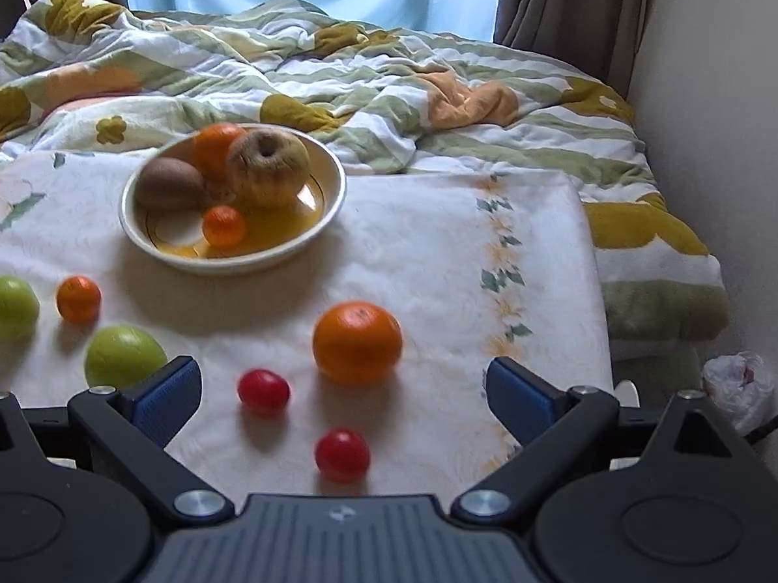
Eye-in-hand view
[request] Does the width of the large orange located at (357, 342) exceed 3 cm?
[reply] yes
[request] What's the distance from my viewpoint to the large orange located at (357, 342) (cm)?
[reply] 28.7 cm
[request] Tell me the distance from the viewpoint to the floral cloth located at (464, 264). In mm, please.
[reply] 387 mm
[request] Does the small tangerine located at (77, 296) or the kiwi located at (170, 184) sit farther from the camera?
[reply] the kiwi
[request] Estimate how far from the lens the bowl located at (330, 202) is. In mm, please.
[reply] 411 mm
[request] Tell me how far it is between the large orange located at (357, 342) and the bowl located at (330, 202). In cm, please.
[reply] 15.7 cm
